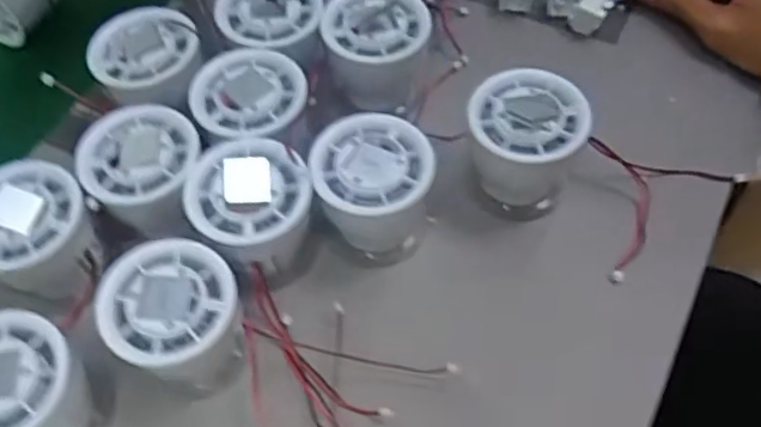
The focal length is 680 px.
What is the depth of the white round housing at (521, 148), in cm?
35.2
